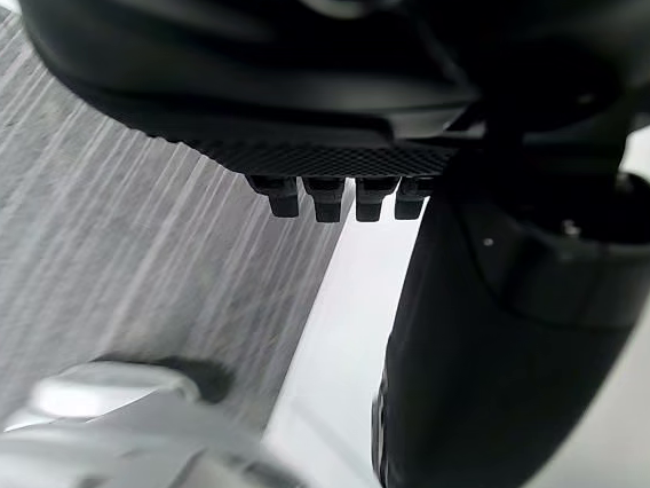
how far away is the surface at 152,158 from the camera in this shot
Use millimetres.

594 mm

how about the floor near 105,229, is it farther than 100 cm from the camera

Nope

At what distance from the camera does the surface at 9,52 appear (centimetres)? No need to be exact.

57 cm

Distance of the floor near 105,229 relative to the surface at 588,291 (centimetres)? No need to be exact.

63 cm

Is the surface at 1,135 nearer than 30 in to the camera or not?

Yep

